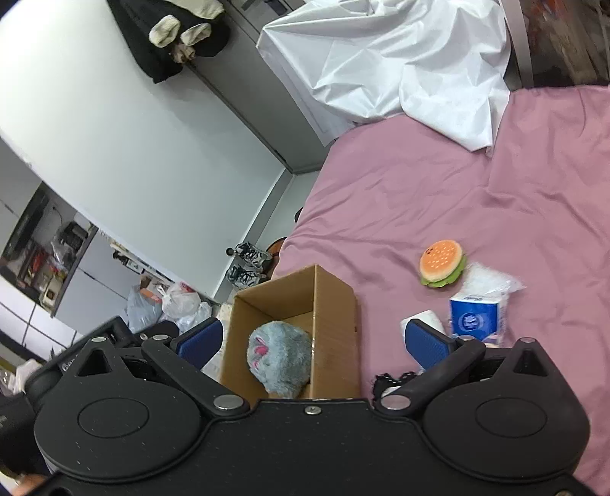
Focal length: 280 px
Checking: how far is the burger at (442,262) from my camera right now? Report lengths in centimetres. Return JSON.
{"answer_cm": 29.6}
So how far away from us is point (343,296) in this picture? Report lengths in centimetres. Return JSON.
{"answer_cm": 34.1}
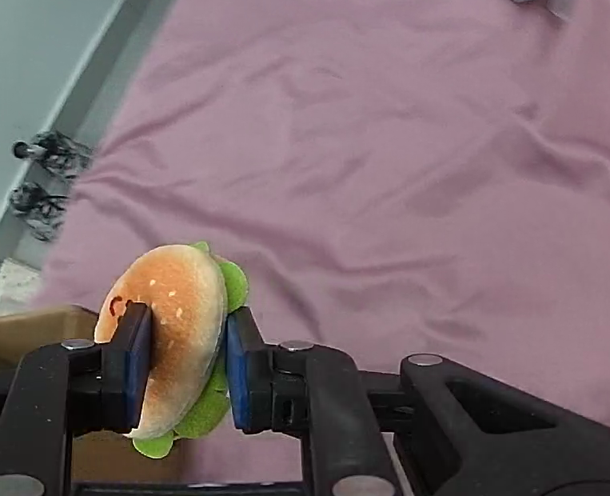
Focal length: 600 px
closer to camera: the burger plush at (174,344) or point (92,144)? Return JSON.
{"answer": "burger plush at (174,344)"}
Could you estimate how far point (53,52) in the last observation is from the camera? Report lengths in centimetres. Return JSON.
{"answer_cm": 135.5}
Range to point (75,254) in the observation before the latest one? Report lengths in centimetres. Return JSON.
{"answer_cm": 178.2}
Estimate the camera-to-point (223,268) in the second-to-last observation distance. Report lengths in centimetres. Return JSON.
{"answer_cm": 145.7}
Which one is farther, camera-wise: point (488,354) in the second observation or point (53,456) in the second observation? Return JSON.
{"answer": "point (488,354) in the second observation"}
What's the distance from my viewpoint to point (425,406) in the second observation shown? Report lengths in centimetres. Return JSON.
{"answer_cm": 8.4}
